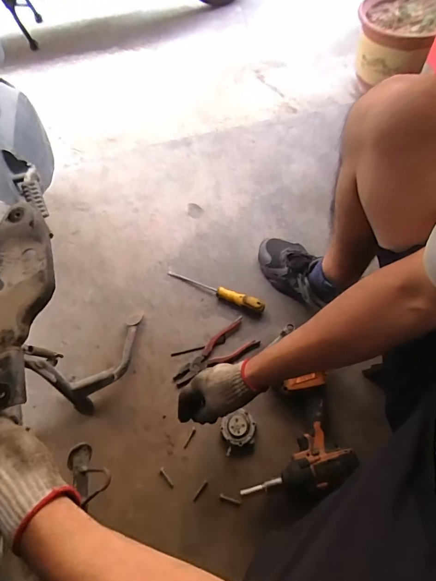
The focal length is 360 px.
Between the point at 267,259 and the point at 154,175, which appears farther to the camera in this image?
the point at 154,175

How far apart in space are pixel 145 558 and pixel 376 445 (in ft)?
1.908

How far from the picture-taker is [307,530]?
34.2 centimetres

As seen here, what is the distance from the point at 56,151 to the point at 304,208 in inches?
32.52

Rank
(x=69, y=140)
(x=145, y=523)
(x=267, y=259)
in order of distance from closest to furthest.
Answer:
1. (x=145, y=523)
2. (x=267, y=259)
3. (x=69, y=140)

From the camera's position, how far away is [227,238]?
0.949 m

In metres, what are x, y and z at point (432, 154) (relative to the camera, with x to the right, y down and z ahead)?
(0.231, -0.146, 0.391)

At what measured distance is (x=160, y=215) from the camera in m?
1.000

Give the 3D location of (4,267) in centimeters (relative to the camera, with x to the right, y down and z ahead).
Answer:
(-24.2, -2.6, 41.4)

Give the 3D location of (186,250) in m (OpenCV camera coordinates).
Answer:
(-0.081, -0.104, 0.941)

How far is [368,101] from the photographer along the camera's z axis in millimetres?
411

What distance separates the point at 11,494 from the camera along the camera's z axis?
286mm

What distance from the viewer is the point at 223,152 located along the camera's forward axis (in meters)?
1.096

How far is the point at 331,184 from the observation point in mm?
1007

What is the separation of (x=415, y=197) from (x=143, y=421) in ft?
2.077

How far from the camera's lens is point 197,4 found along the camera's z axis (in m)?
2.216

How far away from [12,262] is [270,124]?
97.2 cm

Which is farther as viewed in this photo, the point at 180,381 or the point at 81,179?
the point at 81,179

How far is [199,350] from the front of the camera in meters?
0.806

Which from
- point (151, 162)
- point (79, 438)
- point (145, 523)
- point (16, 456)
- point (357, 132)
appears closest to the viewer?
point (16, 456)

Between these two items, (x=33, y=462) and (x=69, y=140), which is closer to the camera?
(x=33, y=462)

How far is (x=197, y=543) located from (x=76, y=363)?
1.435ft

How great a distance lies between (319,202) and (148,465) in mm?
756
